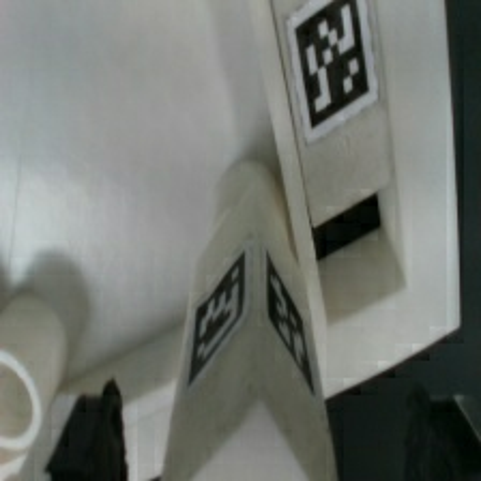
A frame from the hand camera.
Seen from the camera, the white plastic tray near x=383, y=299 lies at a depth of 5 inches.
